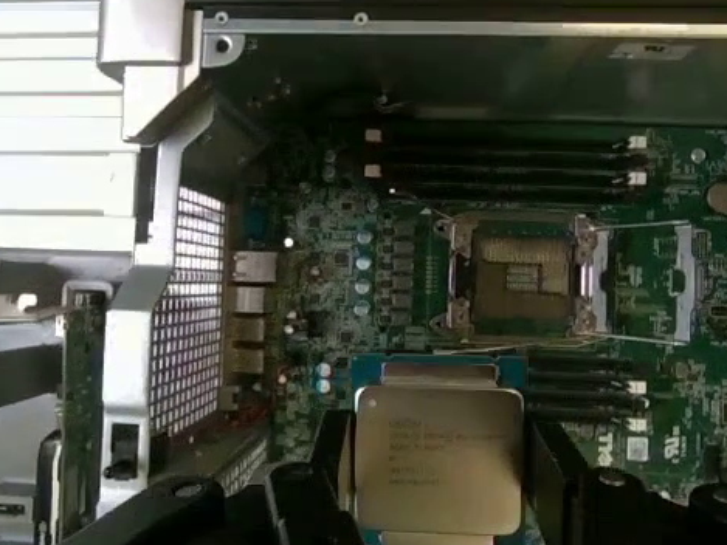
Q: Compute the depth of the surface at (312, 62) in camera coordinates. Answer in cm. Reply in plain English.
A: Looking through the camera, the surface at (312, 62) is about 25.6 cm away.
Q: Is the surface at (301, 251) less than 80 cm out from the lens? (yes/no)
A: Yes
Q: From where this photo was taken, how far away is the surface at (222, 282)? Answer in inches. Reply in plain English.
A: Seen from the camera, the surface at (222, 282) lies at a depth of 12.8 in.
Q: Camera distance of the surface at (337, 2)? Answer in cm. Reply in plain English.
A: The surface at (337, 2) appears at a camera distance of 21.5 cm.
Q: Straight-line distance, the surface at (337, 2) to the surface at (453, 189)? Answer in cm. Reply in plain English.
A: The surface at (337, 2) and the surface at (453, 189) are 16.1 cm apart.
